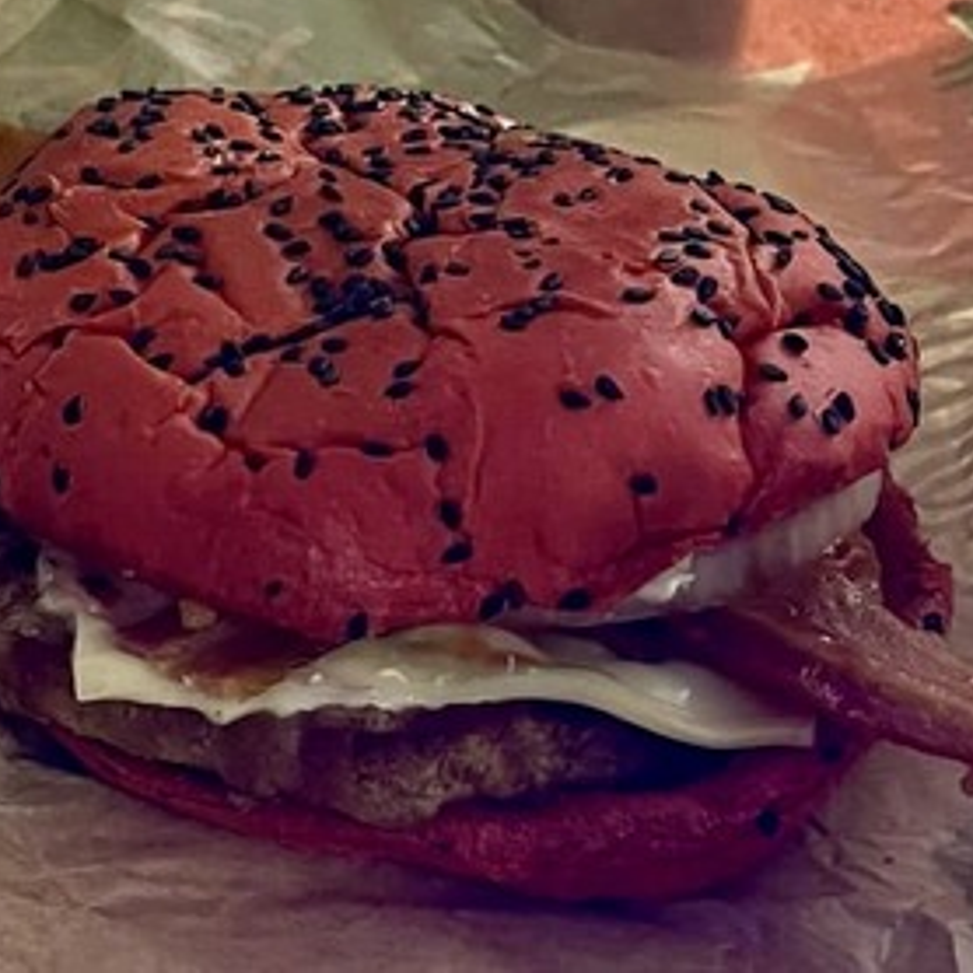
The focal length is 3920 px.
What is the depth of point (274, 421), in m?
0.472
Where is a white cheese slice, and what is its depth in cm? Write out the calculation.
Pixel: (491, 652)
Edges: (78, 680), (876, 505)
Size in the image = sqrt((876 - 78)**2 + (680 - 505)**2) = 817 px
True size ~ 9.8 cm
Distance from the camera = focal length * true size / size in the image = 3920 * 9.8 / 817 = 47.0 cm
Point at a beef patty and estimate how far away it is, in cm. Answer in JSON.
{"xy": [239, 754], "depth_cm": 46.8}
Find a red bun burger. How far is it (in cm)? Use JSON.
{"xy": [432, 488], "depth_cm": 46.3}
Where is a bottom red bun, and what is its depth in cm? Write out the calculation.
Pixel: (540, 831)
Edges: (50, 733), (799, 831)
Size in the image = sqrt((799 - 50)**2 + (831 - 733)**2) = 755 px
True size ~ 8.9 cm
Distance from the camera = focal length * true size / size in the image = 3920 * 8.9 / 755 = 46.2 cm
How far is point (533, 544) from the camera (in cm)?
45.9
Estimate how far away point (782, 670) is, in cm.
46.8
